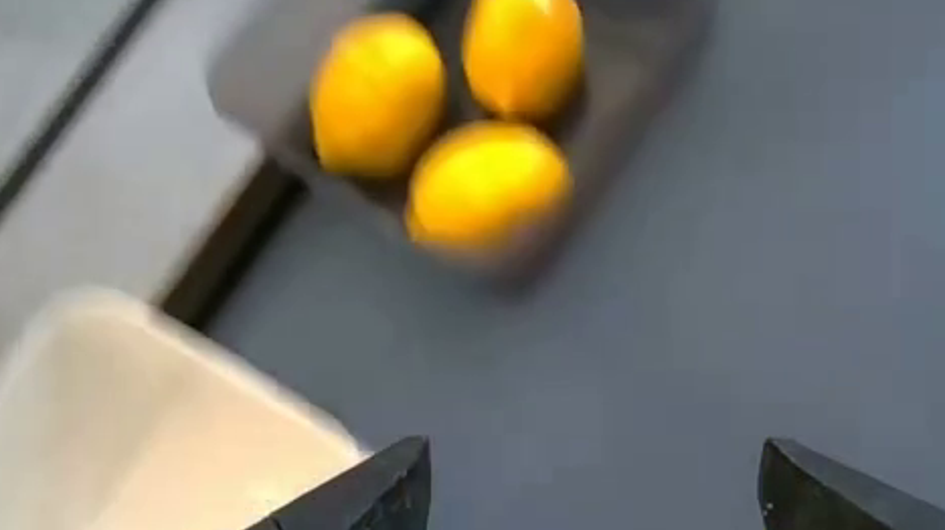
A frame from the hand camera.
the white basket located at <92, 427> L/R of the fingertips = left
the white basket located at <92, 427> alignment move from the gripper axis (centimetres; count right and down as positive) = -19.7, 6.5
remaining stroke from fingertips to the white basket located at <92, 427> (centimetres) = 14.5
